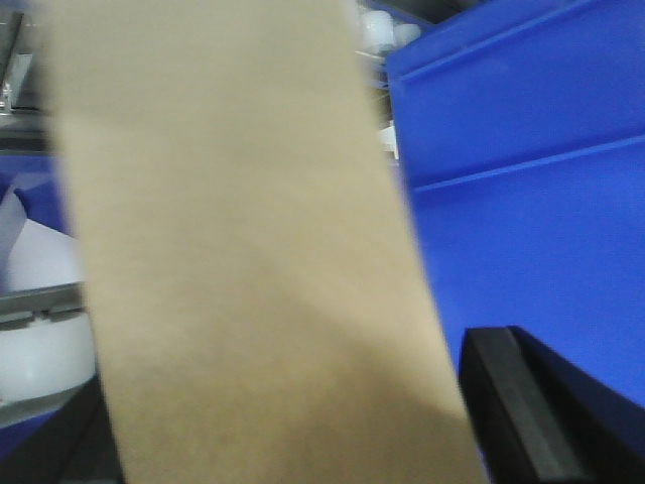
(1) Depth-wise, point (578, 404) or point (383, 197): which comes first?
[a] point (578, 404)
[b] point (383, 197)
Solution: a
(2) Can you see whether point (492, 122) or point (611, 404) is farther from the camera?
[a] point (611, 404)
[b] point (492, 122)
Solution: b
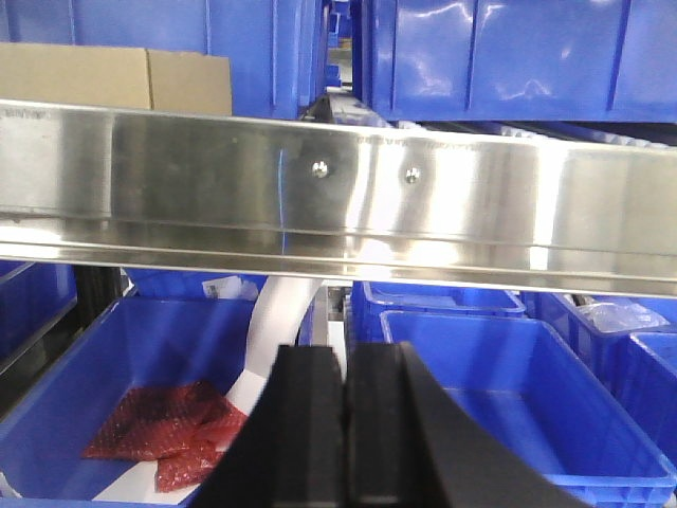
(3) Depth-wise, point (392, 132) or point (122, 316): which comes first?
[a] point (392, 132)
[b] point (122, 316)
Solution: a
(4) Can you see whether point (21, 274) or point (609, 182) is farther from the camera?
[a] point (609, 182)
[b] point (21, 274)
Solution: b
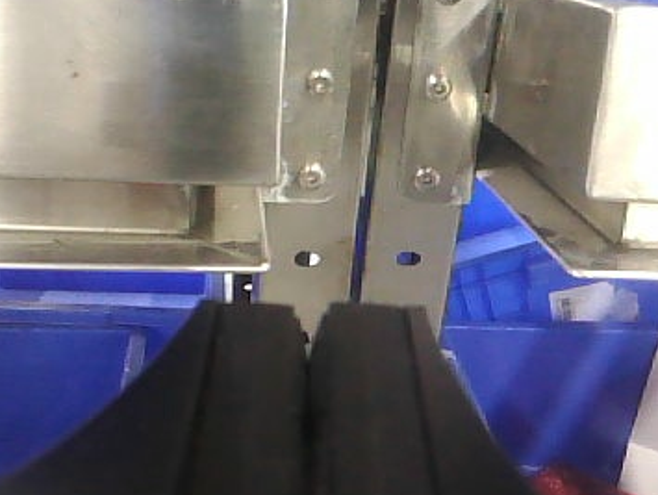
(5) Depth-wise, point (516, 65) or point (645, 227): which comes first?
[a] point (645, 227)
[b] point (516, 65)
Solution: a
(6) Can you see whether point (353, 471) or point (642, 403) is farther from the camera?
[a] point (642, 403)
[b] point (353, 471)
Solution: a
